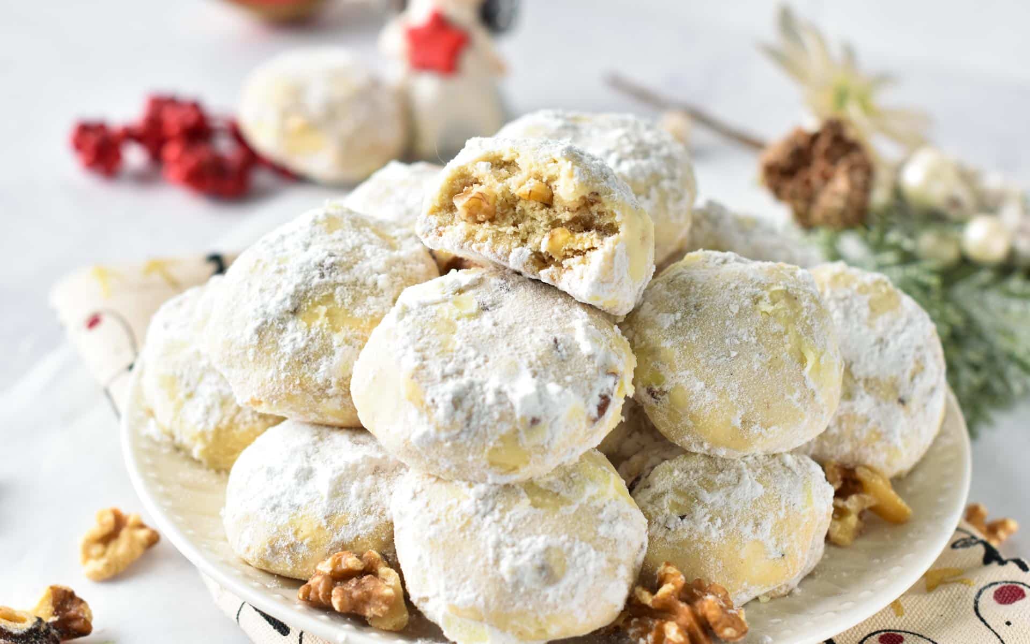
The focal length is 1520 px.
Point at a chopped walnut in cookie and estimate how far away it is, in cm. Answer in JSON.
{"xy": [359, 590], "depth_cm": 24.9}
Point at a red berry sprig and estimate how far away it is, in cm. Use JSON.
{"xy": [176, 146], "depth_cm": 40.9}
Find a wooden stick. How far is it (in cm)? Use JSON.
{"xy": [684, 107], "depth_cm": 43.9}
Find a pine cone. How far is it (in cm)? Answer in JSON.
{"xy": [820, 175], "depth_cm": 35.8}
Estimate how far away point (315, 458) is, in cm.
26.0
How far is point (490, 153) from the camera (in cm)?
25.3
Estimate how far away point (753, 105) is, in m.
0.464
